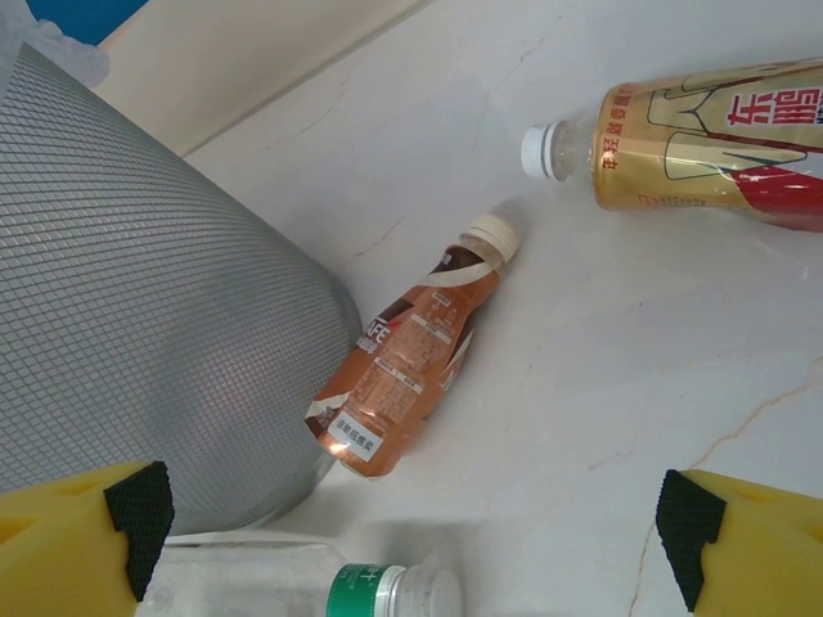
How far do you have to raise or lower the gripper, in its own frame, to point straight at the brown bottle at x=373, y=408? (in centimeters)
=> 9.2 cm down.
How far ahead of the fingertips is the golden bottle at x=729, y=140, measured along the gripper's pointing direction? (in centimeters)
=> Approximately 15.1 cm.
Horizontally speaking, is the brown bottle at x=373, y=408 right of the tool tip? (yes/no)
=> No.
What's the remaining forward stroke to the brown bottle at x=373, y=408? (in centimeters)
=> Approximately 14.3 cm.
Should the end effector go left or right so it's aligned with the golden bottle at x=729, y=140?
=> Right.
